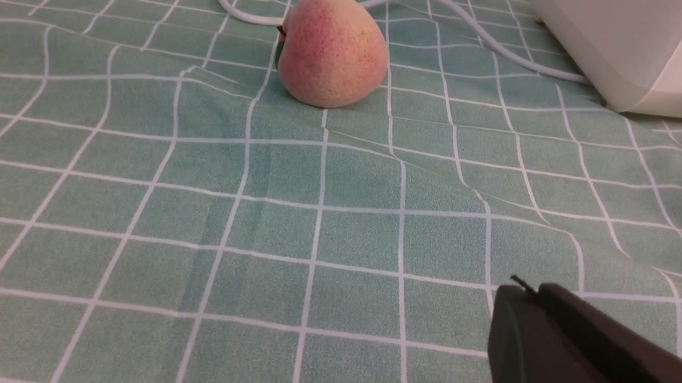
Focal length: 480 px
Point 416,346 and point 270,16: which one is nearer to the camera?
point 416,346

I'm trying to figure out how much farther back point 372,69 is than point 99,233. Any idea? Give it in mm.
96

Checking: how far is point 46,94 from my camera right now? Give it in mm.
274

